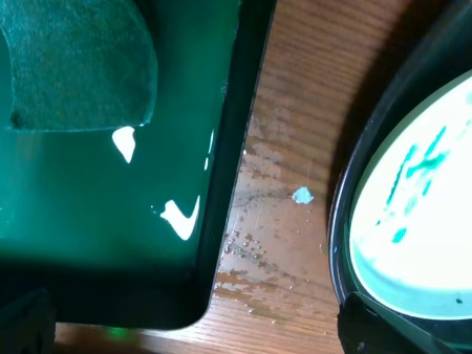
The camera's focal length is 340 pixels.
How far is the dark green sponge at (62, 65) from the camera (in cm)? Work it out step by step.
True size ≈ 6.3 cm
Opposite edges: (11, 65), (156, 65)
Apparent size = 156 - 11 = 145 px
Depth = focal length * true size / apparent size = 340 * 6.3 / 145 = 14.8 cm
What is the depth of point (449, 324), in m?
0.258
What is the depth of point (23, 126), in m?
0.158
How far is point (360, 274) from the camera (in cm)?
22.1
